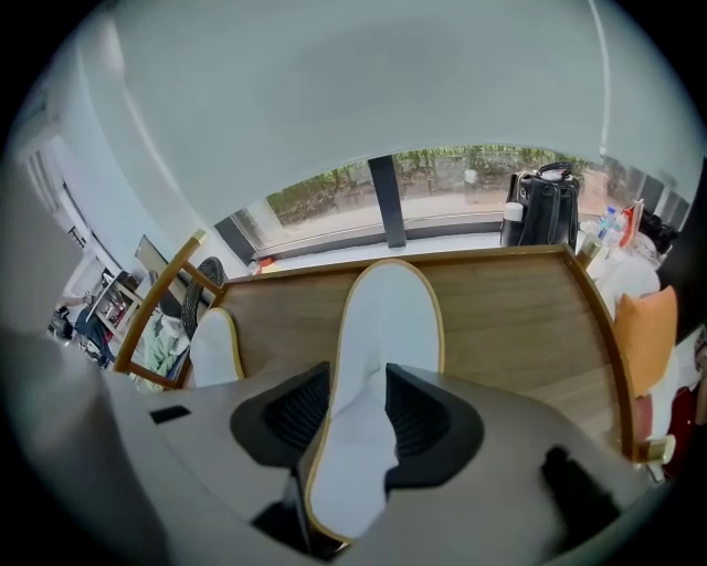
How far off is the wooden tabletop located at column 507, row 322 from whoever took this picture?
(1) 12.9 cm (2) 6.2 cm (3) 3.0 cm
1
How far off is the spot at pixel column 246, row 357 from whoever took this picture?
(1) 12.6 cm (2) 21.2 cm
2
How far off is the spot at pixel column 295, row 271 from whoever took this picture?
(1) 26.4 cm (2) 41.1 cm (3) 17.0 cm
1
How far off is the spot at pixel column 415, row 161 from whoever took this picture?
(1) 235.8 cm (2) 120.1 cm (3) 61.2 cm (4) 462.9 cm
3
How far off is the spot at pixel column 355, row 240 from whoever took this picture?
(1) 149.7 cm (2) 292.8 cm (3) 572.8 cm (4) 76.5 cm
4
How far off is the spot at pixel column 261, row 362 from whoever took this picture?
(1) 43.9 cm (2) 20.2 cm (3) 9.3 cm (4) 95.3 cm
2
